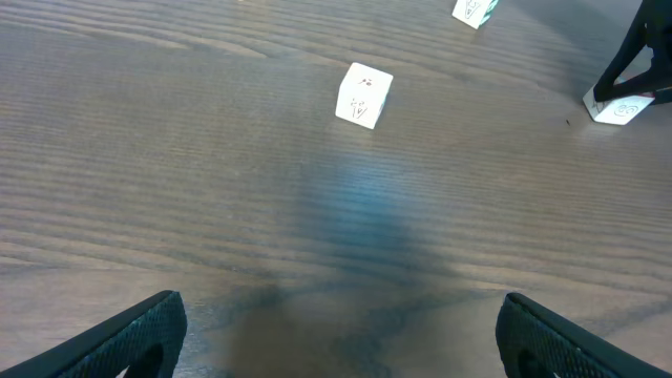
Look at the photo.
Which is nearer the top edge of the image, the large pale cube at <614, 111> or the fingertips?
The large pale cube at <614, 111> is closer to the top edge than the fingertips.
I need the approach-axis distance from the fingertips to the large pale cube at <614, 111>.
20.9 centimeters or so.
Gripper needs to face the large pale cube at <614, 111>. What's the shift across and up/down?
Move 22.9 centimeters to the right and 0.7 centimeters up.
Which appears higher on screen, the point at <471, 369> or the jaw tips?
In the image, the jaw tips appear higher than the point at <471, 369>.
